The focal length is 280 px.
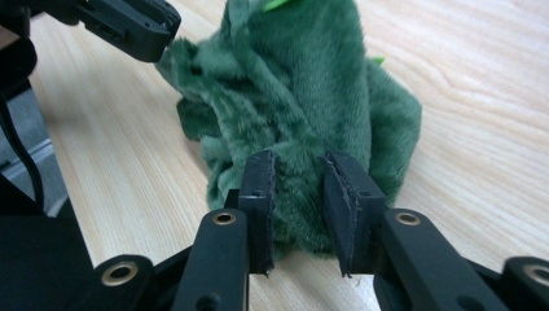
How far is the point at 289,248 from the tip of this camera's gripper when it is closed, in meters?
0.054

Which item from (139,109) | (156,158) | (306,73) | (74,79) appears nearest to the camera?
(306,73)

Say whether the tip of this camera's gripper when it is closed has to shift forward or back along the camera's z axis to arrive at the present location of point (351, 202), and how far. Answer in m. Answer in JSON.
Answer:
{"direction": "back", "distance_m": 0.038}

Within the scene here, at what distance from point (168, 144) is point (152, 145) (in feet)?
0.046

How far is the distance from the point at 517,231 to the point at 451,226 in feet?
0.094

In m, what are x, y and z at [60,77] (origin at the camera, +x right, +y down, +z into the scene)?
(-0.222, -0.081, 0.290)

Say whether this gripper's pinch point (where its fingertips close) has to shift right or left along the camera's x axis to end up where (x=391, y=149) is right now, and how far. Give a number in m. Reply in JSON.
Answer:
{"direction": "right", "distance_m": 0.043}

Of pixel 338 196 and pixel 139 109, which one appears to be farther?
pixel 139 109

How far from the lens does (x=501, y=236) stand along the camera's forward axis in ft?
0.443

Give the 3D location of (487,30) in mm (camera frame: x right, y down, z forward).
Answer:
(164, -96, 215)

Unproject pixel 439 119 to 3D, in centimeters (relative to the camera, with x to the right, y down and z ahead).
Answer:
(10.5, -2.2, 17.8)

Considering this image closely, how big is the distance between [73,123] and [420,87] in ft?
0.929

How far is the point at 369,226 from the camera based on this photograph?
72 mm

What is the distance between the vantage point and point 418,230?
64mm

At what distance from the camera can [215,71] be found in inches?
5.41

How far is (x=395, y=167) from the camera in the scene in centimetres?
11.6

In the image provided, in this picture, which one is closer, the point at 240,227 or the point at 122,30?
the point at 240,227

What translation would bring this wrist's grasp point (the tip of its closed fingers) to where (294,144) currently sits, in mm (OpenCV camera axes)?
(-2, -10, -12)

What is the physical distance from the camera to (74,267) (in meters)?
0.186

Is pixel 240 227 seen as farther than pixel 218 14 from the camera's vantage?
No

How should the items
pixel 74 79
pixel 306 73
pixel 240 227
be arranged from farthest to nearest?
pixel 74 79 > pixel 306 73 > pixel 240 227

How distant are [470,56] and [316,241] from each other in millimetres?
195

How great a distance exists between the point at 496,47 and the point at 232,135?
21.2 centimetres

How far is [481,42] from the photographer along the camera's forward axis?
0.209 m

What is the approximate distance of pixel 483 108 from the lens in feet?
0.581

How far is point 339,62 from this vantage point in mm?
124

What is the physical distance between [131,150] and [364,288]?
0.184 meters
